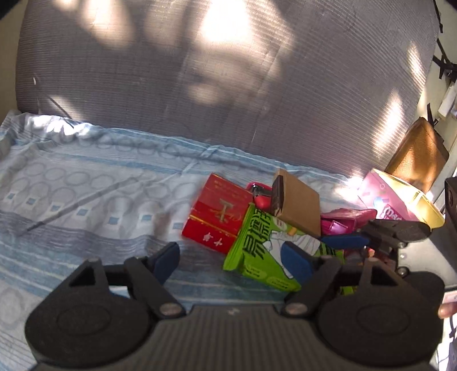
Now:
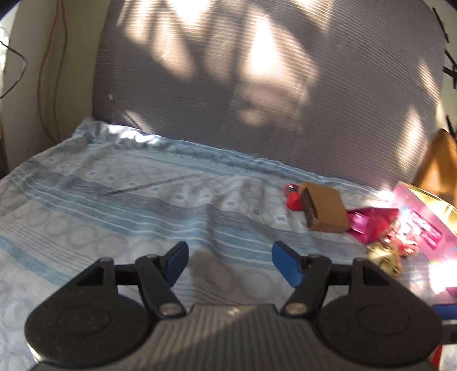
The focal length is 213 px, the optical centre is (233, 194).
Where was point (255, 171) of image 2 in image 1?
[208, 161]
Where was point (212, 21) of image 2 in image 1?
out of view
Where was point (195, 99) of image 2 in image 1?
[132, 74]
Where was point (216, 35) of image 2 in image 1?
out of view
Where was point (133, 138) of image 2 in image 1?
[61, 131]
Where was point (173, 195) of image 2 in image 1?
[104, 220]
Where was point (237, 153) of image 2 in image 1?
[185, 141]
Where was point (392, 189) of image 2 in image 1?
[363, 176]
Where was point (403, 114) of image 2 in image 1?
[384, 99]
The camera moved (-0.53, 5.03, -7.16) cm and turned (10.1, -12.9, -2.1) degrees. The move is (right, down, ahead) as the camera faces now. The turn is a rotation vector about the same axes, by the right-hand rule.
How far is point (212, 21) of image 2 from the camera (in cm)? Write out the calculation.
Match in image 1: out of view, so can't triangulate
Depth by eye ≈ 27.8 cm
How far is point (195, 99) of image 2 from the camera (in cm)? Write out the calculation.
Match in image 1: (132, 74)
Lens distortion: too large to triangulate
Depth by eye ≈ 35.6 cm
